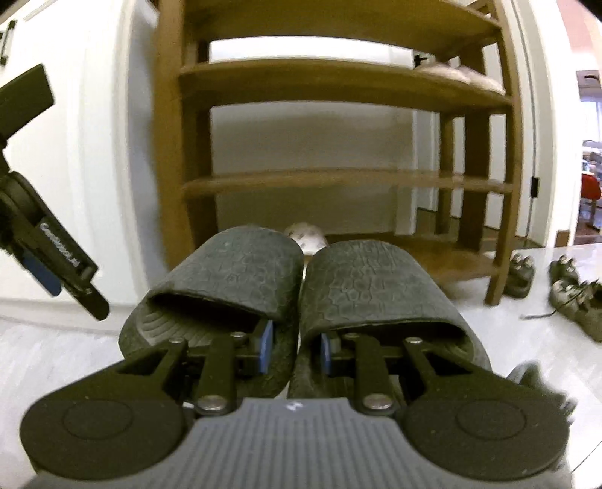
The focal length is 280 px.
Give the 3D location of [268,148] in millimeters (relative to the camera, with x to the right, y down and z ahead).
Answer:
(-71, -281, 716)

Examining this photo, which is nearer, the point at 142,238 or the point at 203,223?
the point at 142,238

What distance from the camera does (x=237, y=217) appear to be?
765mm

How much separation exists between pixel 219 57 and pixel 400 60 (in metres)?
0.524

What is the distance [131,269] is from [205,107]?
1.272 feet

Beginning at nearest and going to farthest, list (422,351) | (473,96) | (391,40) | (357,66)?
(422,351) → (357,66) → (473,96) → (391,40)

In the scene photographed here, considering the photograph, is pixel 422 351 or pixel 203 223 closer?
pixel 422 351

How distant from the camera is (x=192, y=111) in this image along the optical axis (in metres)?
0.503

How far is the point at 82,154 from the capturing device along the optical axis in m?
0.357

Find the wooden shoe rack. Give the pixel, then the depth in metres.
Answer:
(339,83), 0.441 metres

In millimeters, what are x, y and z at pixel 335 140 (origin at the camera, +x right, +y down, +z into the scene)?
(109, -309, 725)

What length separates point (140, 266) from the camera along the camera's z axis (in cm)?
44.5

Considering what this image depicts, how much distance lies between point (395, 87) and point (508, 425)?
0.554m

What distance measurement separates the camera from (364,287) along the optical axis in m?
0.119

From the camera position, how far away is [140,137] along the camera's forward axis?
42.5 cm

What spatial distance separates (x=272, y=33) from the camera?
530 mm

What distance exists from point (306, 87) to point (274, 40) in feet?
1.086

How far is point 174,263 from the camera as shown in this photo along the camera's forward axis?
418 mm
